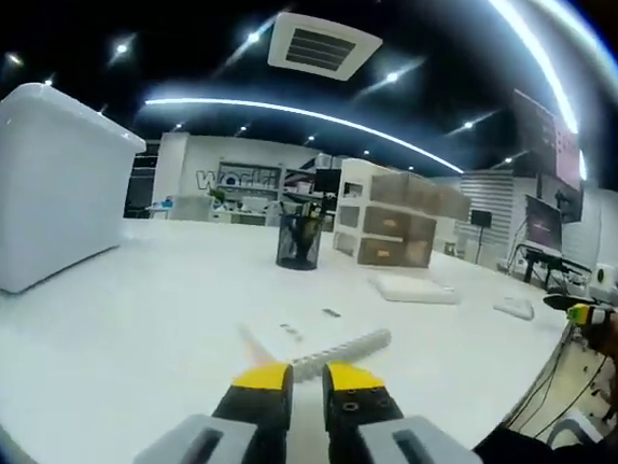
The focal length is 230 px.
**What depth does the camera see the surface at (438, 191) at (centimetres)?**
39 centimetres

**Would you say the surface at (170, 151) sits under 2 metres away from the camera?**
No

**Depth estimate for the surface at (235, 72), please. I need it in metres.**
2.53 metres

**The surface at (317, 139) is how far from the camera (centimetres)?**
509 centimetres

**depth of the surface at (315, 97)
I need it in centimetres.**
320 centimetres

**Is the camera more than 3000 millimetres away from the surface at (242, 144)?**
Yes

